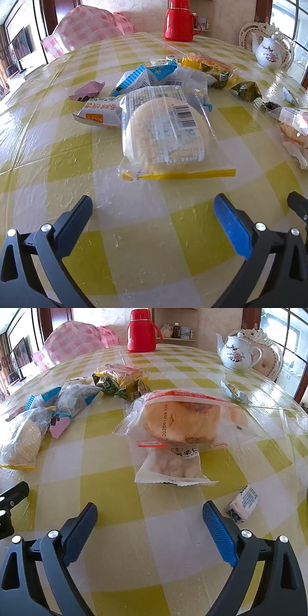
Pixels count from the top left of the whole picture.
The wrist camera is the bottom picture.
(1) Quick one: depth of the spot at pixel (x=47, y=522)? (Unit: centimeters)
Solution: 10.4 cm
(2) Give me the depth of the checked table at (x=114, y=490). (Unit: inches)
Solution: 5.1 in
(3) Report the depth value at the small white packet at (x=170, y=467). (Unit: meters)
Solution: 0.119 m
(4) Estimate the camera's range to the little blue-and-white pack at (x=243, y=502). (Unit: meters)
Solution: 0.105 m
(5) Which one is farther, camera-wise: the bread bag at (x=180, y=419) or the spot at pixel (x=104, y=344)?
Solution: the spot at pixel (x=104, y=344)
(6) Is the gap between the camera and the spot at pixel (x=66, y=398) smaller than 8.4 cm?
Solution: no
